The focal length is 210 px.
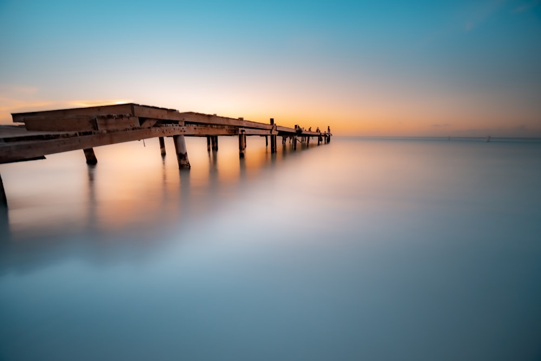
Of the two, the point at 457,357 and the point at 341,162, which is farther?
the point at 341,162

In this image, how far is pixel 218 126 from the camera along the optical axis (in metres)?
7.79

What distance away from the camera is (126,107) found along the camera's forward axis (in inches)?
135

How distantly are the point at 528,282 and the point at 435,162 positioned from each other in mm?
11459

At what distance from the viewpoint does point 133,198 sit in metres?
4.24

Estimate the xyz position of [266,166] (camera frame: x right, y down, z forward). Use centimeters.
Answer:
(-14, -55, 874)

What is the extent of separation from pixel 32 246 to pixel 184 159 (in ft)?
17.3

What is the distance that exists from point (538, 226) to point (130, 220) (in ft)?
19.1

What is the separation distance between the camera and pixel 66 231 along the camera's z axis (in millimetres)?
2711

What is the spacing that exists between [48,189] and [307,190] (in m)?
6.00

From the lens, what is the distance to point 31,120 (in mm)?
2953

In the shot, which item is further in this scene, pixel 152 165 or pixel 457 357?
pixel 152 165

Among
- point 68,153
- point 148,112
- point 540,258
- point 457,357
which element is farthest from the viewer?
point 68,153

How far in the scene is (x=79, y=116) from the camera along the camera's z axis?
313 centimetres

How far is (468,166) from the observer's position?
31.9ft

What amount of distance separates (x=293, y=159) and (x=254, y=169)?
4.04 meters

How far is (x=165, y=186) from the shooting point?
5223 millimetres

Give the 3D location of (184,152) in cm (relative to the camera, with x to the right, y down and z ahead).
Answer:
(-280, -91, 697)

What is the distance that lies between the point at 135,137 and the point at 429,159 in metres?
14.4

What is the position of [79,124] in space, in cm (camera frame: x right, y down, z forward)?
(-258, -75, 290)

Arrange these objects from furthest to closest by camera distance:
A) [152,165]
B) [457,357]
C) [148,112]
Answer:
[152,165] → [148,112] → [457,357]

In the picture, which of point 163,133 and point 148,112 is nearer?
point 148,112

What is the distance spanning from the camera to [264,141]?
51.9 m
